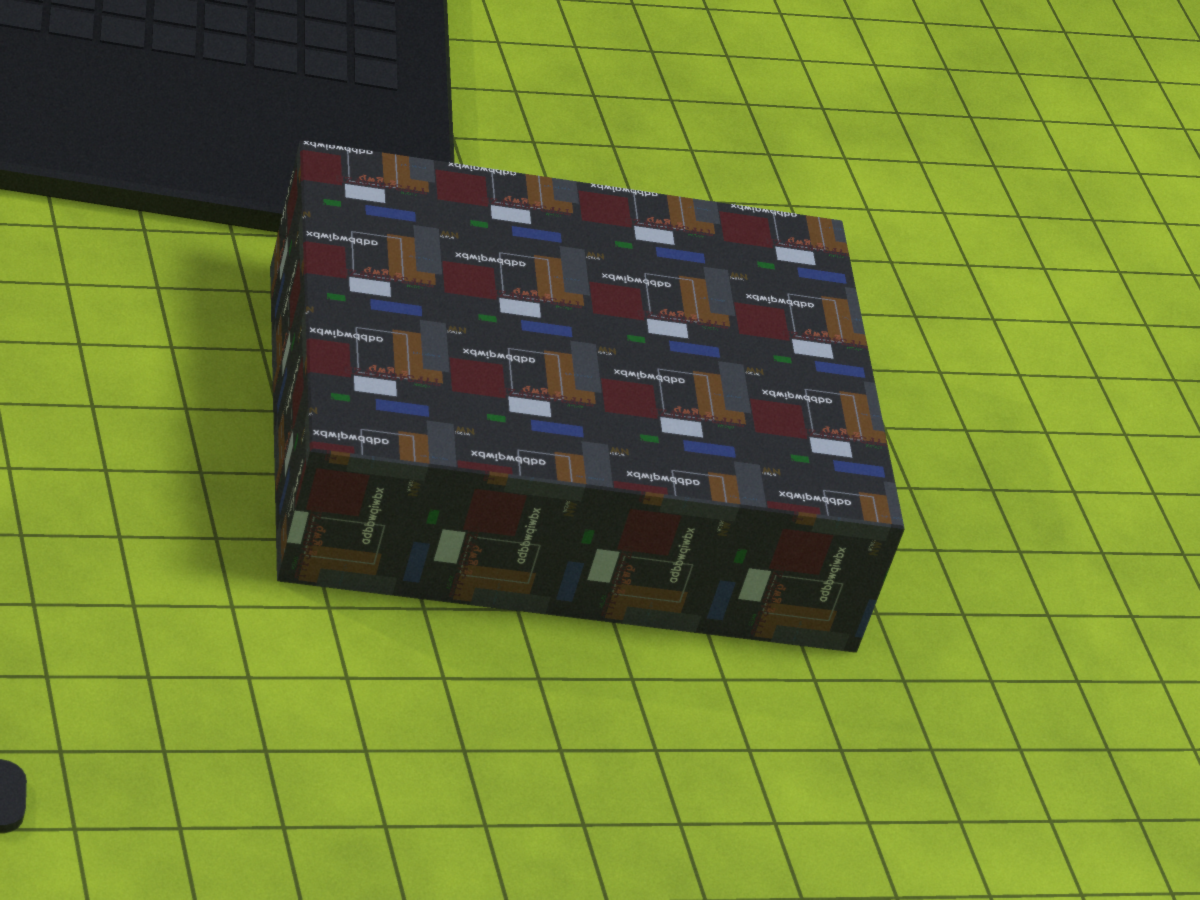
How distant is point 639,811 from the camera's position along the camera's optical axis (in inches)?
47.79

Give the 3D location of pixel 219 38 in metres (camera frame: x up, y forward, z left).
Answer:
(0.153, 1.451, 0.141)

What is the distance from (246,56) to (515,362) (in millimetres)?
233

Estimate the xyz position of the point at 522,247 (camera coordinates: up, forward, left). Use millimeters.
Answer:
(69, 1323, 26)

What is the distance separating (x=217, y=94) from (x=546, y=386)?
0.227m

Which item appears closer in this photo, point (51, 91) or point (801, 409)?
point (801, 409)

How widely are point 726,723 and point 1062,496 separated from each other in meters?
0.194

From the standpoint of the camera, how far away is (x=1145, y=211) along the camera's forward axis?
1535mm

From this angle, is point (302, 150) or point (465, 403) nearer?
point (465, 403)

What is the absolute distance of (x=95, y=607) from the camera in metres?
1.225

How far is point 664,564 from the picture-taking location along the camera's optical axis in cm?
126.1

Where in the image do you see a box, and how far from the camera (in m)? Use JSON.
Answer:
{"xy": [574, 402], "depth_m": 1.266}

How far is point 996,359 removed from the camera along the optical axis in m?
1.437

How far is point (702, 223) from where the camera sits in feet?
4.455

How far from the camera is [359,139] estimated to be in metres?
1.425

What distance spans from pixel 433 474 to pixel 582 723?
0.092m

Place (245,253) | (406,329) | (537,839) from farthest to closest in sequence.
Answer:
1. (245,253)
2. (406,329)
3. (537,839)

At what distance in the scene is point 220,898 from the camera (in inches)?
45.06
